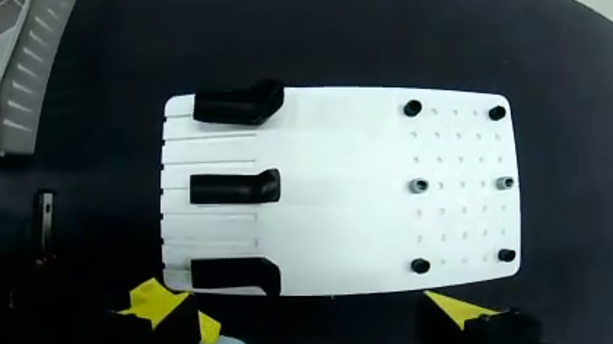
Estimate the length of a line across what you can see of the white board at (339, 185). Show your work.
Actual span ≈ 15.8 cm
Edge pixels: (336, 87), (343, 294)
Apparent span = sqrt((343 - 336)^2 + (294 - 87)^2) = 207 px
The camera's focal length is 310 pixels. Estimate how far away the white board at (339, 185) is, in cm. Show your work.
Depth = focal length * actual span / apparent span = 310 * 15.8 / 207 = 23.7 cm
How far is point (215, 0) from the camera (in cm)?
24.4
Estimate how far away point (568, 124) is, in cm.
24.1
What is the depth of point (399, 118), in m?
0.230
